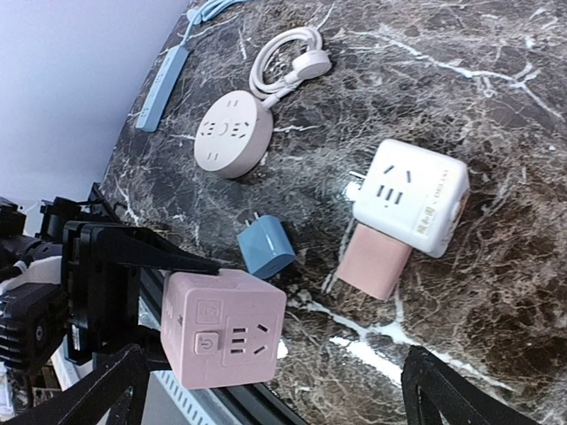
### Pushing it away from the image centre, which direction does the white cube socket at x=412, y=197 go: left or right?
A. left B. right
B

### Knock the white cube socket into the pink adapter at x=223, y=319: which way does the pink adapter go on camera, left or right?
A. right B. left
B

